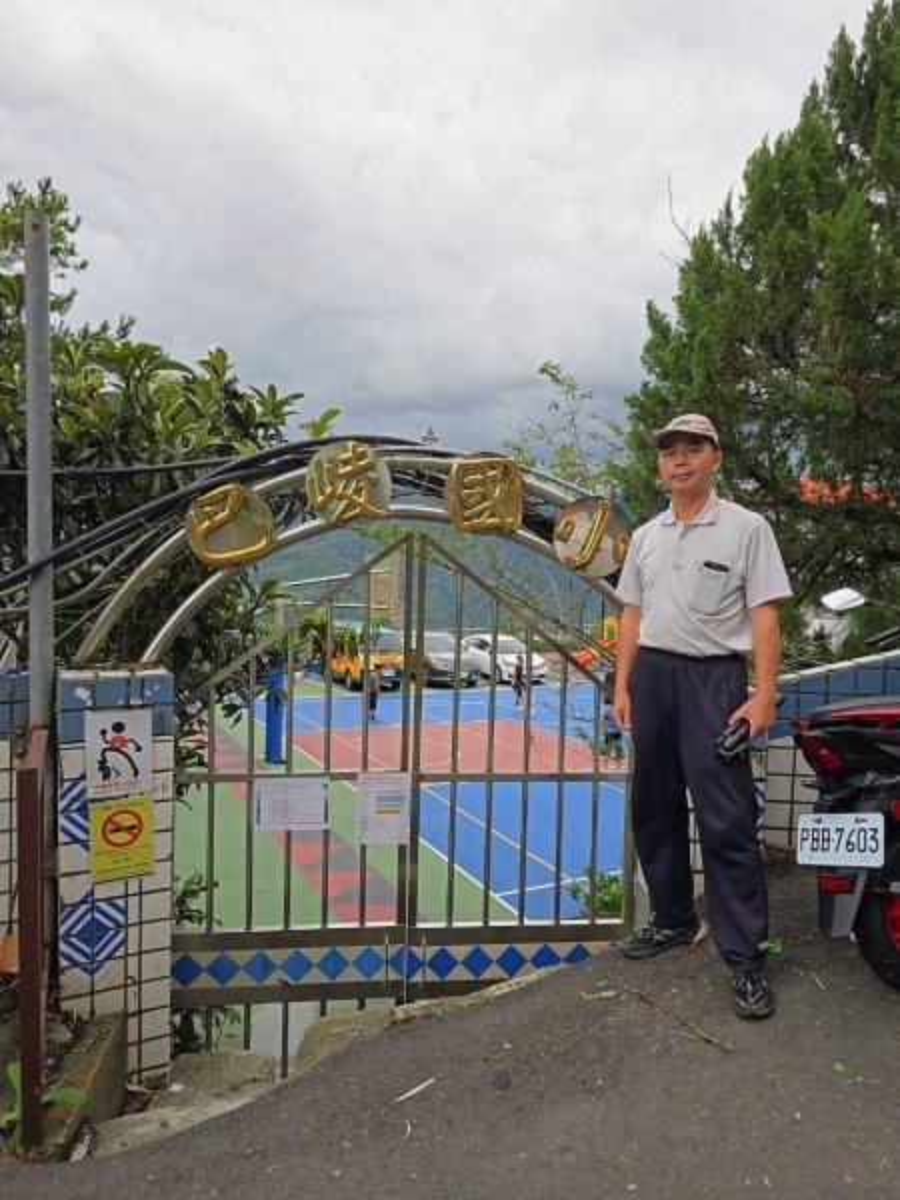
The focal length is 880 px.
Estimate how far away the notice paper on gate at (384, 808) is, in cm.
414.8
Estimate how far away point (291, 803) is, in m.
4.082
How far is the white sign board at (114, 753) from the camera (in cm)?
354.7
